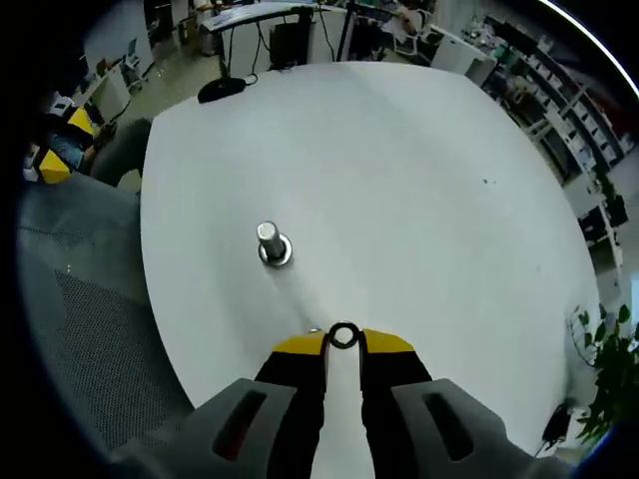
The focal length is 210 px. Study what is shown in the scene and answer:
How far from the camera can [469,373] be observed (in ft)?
0.67

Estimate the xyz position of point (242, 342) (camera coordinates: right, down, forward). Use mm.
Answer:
(-100, 111, 190)

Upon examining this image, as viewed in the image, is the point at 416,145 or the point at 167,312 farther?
the point at 416,145

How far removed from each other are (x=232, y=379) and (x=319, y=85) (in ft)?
1.75

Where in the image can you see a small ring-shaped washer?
[343, 335]

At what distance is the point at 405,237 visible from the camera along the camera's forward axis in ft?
0.86

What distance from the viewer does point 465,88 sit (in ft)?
1.79

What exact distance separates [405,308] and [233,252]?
0.21 metres

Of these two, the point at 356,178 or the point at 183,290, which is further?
the point at 356,178

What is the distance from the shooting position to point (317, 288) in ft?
0.73

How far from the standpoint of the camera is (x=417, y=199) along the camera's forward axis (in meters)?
0.29

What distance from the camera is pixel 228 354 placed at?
0.18 m

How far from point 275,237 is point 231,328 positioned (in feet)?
0.39

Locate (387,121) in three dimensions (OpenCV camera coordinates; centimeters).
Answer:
(9.9, -22.4, 34.8)

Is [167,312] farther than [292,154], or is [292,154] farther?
[292,154]

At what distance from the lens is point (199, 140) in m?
0.28

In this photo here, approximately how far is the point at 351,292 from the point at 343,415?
5.81 inches

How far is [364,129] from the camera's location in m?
0.33
